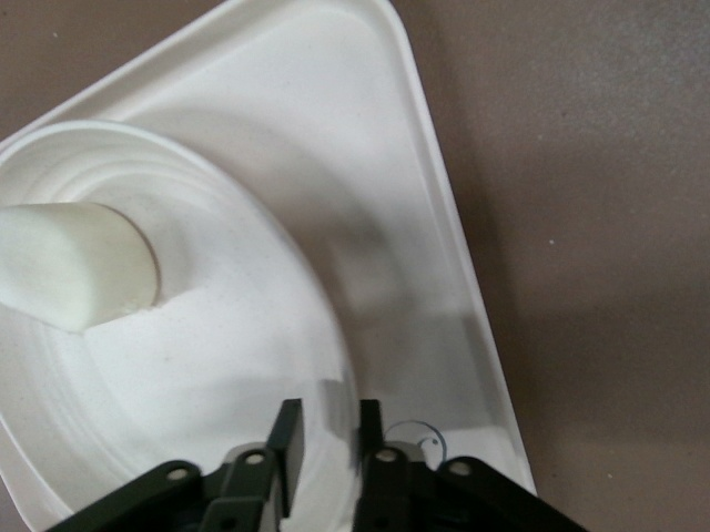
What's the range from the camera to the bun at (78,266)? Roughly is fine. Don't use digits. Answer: fifteen centimetres
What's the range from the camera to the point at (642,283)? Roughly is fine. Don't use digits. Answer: thirteen centimetres
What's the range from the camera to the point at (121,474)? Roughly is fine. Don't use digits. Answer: twenty-two centimetres
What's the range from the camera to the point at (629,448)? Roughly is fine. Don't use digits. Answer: fourteen centimetres
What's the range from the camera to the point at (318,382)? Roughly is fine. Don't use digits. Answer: sixteen centimetres
